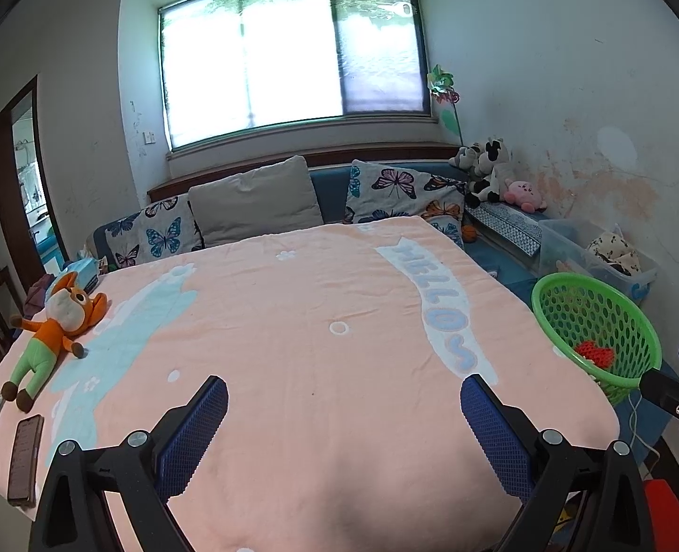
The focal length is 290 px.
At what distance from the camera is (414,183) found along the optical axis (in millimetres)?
1317

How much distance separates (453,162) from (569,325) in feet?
4.02

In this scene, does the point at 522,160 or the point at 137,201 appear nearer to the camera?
the point at 522,160

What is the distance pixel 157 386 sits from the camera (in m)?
0.30

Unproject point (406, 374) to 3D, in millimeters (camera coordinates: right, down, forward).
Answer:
(72, 105, 294)

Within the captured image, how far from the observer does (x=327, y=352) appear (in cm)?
33.8

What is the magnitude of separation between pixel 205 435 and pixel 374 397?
0.22 m

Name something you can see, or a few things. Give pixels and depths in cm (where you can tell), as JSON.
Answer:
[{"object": "orange plush toy", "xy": [56, 325]}, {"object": "blanket", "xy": [296, 353], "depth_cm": 33.9}, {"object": "phone", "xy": [25, 461]}]

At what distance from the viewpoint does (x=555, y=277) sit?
0.41 m

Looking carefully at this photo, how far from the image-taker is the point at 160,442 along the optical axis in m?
0.06

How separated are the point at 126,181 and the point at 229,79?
42.03 inches

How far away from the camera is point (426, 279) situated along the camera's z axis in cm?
46.6

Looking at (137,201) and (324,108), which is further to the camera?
(324,108)

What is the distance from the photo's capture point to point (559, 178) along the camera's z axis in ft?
3.12

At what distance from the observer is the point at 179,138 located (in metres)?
1.82

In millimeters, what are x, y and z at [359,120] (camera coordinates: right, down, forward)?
(145, -1132, 1895)

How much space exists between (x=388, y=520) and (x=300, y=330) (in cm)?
26.3
